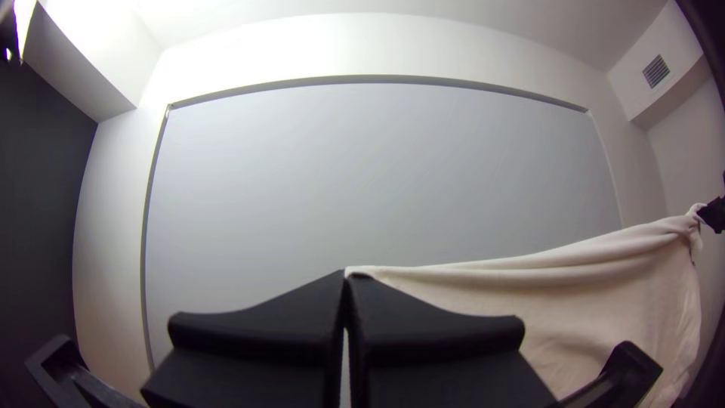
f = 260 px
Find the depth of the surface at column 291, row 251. 722 millimeters
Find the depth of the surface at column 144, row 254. 764 millimeters
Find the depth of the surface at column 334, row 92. 829 millimeters
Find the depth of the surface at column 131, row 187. 834 millimeters
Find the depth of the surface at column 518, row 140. 744 millimeters
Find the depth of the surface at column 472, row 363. 38 millimeters
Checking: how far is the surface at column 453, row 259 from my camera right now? 679 millimeters
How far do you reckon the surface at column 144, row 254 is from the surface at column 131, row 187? 311 millimeters
